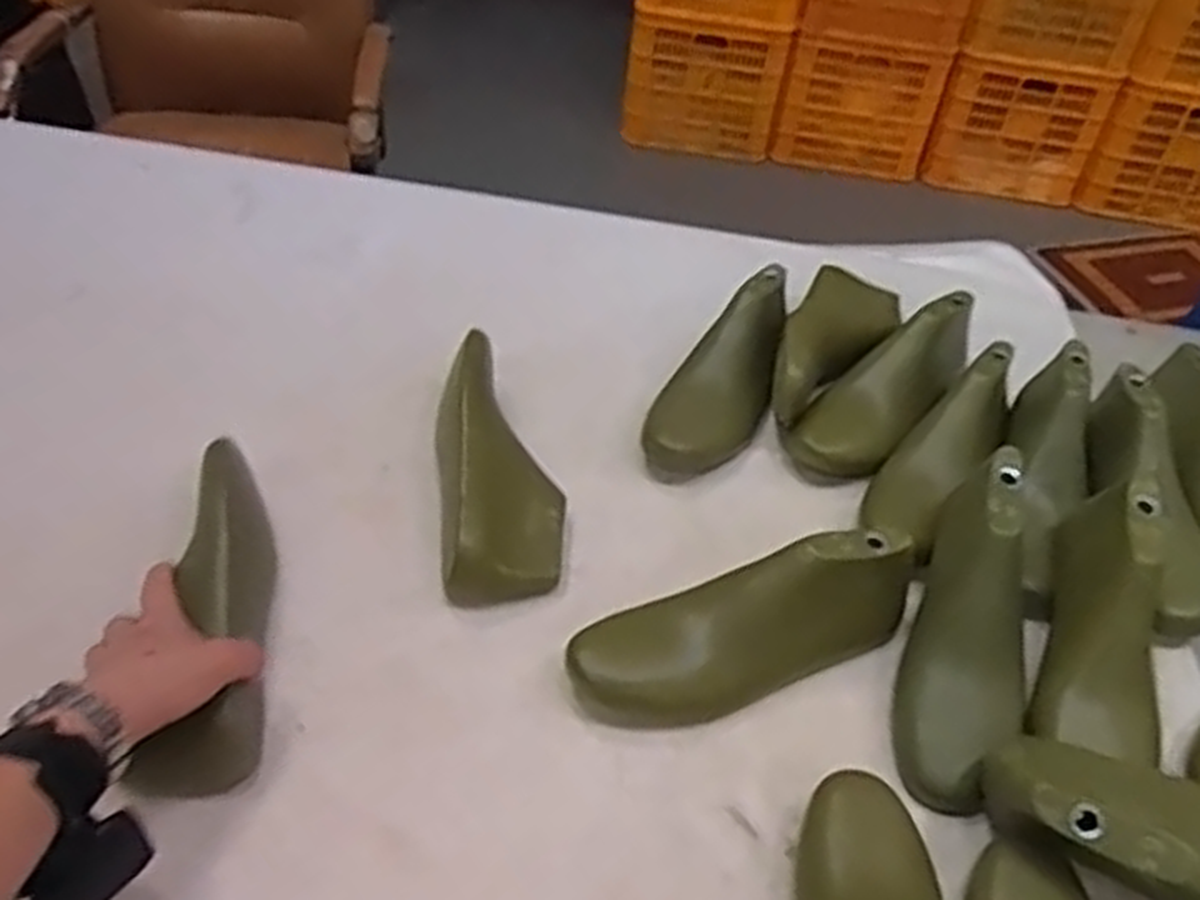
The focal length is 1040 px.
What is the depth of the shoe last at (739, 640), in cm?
66.9
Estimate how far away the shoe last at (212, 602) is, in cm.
64.9
